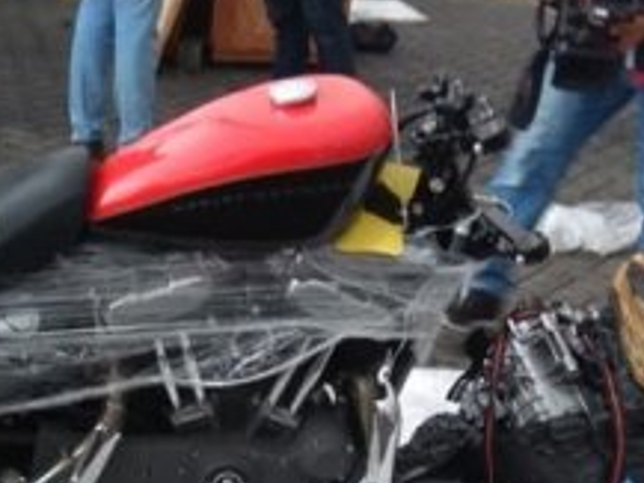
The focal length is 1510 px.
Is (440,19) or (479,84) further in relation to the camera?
(440,19)

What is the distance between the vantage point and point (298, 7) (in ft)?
19.9

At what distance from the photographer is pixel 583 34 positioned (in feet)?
13.2

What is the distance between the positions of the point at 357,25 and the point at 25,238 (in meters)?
5.97

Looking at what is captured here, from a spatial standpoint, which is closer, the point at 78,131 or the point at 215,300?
the point at 215,300

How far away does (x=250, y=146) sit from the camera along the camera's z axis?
291cm

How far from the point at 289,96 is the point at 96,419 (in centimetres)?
75

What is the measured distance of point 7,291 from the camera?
285 cm

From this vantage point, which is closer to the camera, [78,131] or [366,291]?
[366,291]

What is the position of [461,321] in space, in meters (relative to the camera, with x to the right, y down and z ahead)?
(0.32, 0.19, 3.53)

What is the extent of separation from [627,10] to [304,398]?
4.87ft

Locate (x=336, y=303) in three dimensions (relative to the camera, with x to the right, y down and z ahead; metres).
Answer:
(0.03, 0.12, 2.97)

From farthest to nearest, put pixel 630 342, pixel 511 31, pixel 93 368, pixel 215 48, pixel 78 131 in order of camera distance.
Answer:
pixel 511 31, pixel 215 48, pixel 78 131, pixel 630 342, pixel 93 368

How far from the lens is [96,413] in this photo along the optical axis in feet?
9.89

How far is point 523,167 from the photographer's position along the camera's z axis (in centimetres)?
441

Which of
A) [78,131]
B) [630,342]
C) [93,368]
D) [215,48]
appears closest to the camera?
[93,368]

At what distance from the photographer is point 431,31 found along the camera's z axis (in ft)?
30.4

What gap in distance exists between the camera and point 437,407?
4123mm

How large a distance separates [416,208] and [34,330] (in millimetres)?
876

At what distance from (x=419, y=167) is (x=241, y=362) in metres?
0.61

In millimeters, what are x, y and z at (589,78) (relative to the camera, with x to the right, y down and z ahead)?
(698, -429, 4161)

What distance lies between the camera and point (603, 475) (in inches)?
134

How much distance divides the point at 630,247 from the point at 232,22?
2.86m
